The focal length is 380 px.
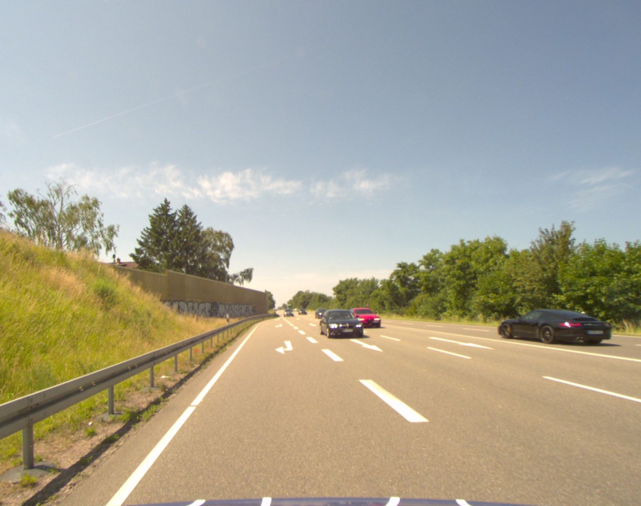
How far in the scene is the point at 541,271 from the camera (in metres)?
30.0

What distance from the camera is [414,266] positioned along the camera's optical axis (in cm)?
6509

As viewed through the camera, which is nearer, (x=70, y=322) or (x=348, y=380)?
(x=348, y=380)

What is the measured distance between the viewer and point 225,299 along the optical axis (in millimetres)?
48024

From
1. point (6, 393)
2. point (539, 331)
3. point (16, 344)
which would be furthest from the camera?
point (539, 331)

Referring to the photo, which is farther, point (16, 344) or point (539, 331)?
point (539, 331)

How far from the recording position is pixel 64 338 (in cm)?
996

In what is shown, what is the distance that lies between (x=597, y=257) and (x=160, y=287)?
3235cm

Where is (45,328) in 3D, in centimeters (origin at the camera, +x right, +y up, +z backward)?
(-820, -219, -999)

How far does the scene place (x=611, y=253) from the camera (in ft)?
88.3

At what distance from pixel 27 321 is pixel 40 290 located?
3.90 metres

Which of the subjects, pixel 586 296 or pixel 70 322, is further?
pixel 586 296

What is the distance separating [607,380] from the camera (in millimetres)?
8590

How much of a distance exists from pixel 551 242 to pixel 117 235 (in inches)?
1572

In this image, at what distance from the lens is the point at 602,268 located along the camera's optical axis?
2634 cm

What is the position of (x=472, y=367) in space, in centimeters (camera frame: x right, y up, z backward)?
(384, -304, -1020)

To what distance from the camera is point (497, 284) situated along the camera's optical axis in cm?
3601

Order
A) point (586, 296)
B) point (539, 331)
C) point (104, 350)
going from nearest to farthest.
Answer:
1. point (104, 350)
2. point (539, 331)
3. point (586, 296)

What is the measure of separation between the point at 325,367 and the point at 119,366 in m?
6.28

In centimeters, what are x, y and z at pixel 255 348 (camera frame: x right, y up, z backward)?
(-284, -400, -1526)

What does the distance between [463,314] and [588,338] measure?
30.0 meters

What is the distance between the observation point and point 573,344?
13641mm

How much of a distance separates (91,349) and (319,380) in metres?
7.05
